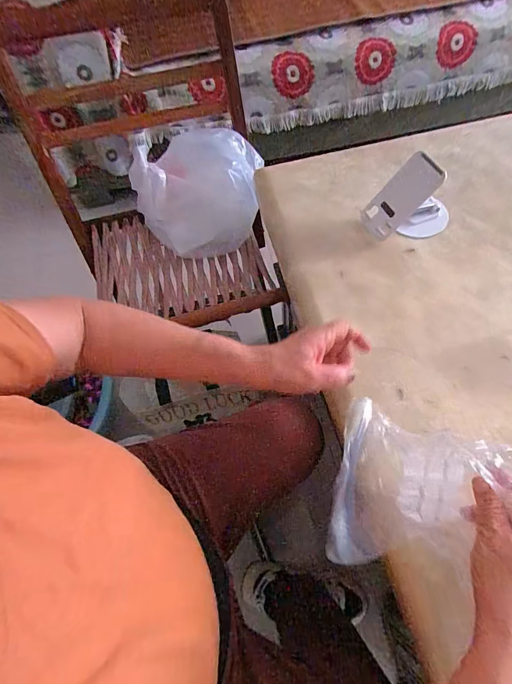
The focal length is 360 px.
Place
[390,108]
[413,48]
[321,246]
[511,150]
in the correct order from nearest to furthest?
1. [321,246]
2. [511,150]
3. [413,48]
4. [390,108]

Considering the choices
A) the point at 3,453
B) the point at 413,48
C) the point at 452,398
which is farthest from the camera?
the point at 413,48

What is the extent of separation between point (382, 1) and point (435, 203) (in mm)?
1564

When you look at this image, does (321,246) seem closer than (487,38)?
Yes

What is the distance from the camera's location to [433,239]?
0.53 meters

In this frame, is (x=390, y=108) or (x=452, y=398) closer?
(x=452, y=398)

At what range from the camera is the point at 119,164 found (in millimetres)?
1074

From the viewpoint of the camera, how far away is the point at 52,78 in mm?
816

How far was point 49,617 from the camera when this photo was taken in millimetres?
210

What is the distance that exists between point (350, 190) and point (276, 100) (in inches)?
27.91

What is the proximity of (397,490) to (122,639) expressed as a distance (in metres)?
0.26

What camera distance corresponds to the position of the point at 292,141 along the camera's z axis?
4.133 feet

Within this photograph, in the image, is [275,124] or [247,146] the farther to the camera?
[275,124]

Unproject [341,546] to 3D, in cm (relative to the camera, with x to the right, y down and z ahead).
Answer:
(8.4, 20.0, 34.8)

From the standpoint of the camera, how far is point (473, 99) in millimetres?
1177

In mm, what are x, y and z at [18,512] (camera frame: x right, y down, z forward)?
(-145, 104, 220)

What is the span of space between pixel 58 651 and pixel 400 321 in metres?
0.46

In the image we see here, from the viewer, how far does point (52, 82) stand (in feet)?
2.68

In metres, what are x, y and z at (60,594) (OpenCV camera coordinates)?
(-0.119, 0.155, 0.221)

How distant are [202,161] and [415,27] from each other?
2.811 ft

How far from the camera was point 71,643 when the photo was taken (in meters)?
0.21

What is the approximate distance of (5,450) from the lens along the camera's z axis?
237mm

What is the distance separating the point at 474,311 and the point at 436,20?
3.364 ft
